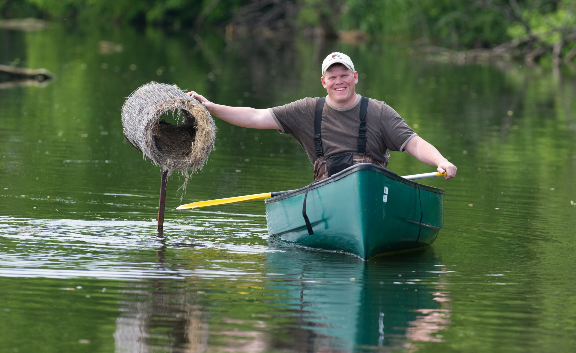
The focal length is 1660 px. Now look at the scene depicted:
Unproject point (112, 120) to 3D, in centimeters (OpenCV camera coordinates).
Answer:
(-299, -95, 2817)

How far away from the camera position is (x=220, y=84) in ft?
135

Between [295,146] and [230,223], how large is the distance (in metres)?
9.93

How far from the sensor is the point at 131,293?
411 inches

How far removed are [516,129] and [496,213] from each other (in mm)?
13869

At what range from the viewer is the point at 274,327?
9.34 metres

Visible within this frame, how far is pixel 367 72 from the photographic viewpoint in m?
52.2

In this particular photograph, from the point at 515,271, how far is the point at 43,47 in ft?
161

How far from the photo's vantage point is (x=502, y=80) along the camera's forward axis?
165ft

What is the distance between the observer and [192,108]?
1316 cm

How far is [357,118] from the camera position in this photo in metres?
13.4

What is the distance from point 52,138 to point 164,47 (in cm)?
4590

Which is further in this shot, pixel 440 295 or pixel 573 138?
pixel 573 138

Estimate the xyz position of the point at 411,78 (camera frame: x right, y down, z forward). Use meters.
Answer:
(3.71, -2.94, 49.72)

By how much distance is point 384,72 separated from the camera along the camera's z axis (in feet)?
173

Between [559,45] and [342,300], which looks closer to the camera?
[342,300]

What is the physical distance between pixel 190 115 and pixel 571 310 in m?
4.32

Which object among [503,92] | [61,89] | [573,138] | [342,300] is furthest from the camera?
[503,92]

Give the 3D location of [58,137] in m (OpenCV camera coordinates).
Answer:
(-3.29, -0.56, 23.73)

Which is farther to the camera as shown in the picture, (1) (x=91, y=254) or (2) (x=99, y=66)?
(2) (x=99, y=66)

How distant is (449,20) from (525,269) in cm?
6658

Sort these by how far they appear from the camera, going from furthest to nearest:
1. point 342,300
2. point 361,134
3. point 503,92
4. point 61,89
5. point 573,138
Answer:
point 503,92
point 61,89
point 573,138
point 361,134
point 342,300

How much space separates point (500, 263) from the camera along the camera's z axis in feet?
42.1
